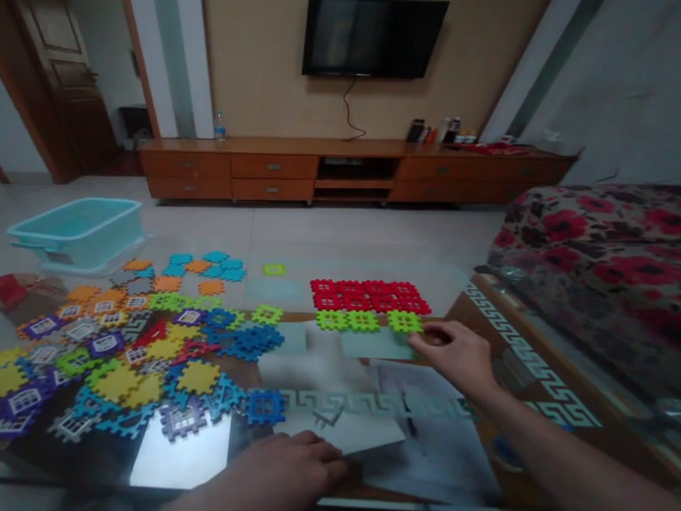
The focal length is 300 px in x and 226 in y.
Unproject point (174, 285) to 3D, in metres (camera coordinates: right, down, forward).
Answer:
(-0.344, 0.084, 0.575)

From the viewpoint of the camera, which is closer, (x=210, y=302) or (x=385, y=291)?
(x=210, y=302)

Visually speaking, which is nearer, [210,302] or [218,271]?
[210,302]

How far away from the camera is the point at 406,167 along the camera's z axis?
1.872m

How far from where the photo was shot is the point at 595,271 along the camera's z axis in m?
1.034

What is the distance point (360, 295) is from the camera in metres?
0.641

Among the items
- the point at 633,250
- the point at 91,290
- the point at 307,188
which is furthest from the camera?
the point at 307,188

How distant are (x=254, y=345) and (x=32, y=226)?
56.1cm

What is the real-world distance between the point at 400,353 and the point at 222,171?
5.386 ft

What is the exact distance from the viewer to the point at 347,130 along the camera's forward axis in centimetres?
202.7

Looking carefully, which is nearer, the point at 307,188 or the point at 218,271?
the point at 218,271

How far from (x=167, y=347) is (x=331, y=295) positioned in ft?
1.066

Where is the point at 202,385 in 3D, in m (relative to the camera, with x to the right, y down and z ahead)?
(-0.193, 0.242, 0.402)

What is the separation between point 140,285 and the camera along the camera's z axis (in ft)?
1.832

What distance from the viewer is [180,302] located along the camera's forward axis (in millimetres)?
532

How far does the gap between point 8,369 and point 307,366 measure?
20.80 inches

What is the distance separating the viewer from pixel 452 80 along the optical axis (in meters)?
1.976

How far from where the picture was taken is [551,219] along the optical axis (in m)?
1.148

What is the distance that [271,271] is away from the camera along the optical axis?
69.1 cm

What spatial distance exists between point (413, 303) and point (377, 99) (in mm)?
1928

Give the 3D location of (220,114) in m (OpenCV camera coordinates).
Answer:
(-0.729, -1.152, 1.697)

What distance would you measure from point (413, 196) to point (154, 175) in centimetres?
162.7

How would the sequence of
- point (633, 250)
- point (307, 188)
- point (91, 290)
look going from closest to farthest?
point (91, 290) → point (633, 250) → point (307, 188)
